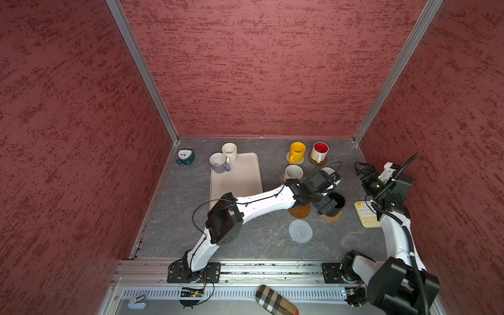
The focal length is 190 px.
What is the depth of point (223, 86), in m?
0.983
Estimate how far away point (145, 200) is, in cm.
95.9
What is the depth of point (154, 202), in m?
1.011
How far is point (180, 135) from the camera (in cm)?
128.1
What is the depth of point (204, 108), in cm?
109.7
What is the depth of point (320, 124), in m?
1.181
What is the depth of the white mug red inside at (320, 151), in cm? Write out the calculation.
True size: about 12.3 cm
Edge pixels: (316, 161), (323, 141)
Size in pixels = sqrt((323 - 316)^2 + (161 - 141)^2) = 21 px
Distance from the camera = focal length * true size / size in pixels = 190 * 12.3 / 21 = 111.3 cm
